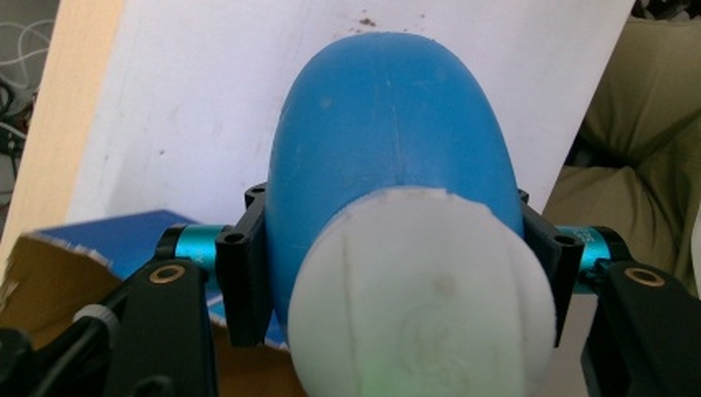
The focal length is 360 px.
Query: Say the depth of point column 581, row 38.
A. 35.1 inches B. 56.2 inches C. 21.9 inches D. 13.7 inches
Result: D. 13.7 inches
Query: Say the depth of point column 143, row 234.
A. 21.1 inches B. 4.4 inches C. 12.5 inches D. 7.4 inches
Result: C. 12.5 inches
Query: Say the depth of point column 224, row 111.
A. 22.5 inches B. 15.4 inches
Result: B. 15.4 inches
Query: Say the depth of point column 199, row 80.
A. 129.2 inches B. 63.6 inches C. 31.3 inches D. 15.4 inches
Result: D. 15.4 inches
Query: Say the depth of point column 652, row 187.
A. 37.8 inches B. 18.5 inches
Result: B. 18.5 inches
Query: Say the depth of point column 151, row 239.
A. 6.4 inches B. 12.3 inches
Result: B. 12.3 inches
